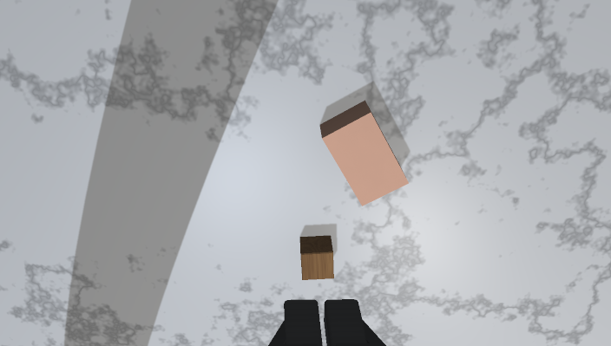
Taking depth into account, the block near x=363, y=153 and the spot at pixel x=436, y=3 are 123 mm apart.
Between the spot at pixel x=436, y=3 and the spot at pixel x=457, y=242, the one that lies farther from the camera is the spot at pixel x=457, y=242.
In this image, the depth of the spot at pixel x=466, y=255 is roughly 464 mm.
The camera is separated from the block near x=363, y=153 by 384 mm.
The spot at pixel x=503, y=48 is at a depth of 384 mm.
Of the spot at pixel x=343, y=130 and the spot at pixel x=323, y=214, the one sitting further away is the spot at pixel x=323, y=214.
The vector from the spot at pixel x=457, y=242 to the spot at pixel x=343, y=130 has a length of 167 mm.
